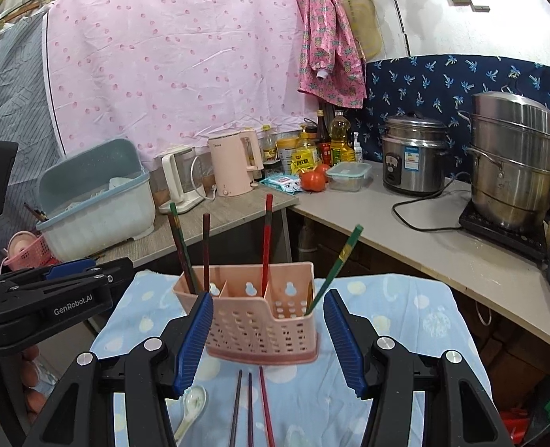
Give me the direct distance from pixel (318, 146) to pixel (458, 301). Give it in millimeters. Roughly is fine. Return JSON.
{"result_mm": 843}
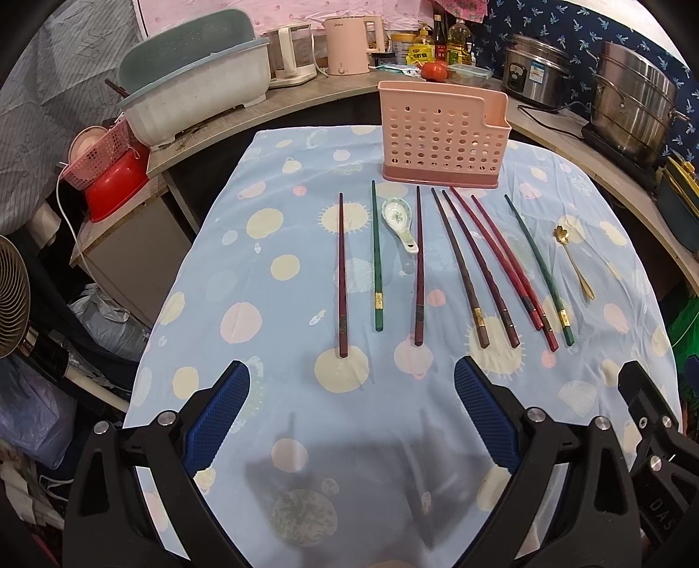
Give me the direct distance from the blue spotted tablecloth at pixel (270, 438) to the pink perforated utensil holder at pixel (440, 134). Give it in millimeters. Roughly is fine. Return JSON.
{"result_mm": 394}
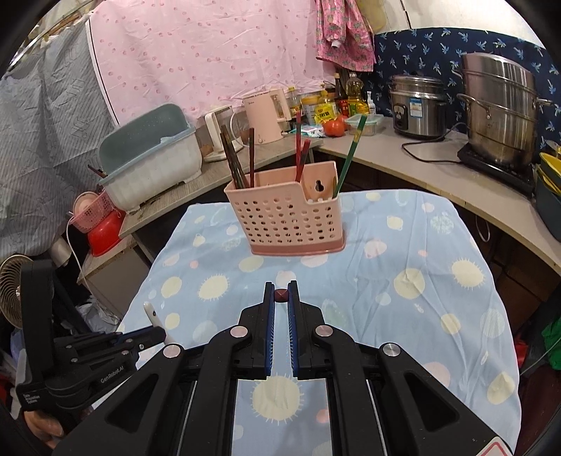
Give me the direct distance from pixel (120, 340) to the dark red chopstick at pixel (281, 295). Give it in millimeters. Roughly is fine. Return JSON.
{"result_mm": 165}
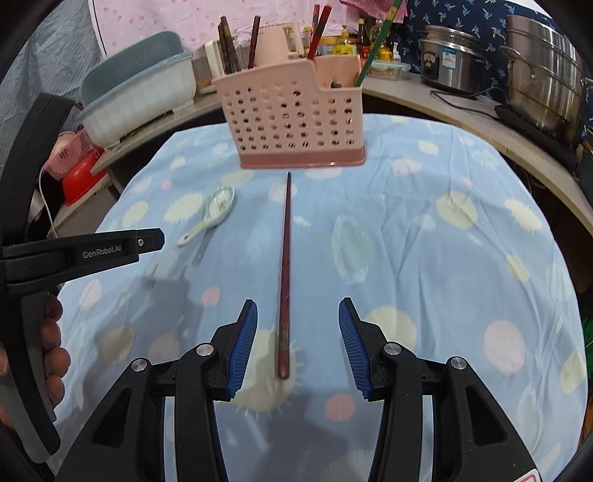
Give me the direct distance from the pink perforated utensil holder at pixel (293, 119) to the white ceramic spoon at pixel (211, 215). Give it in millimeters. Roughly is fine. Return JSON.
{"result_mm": 153}
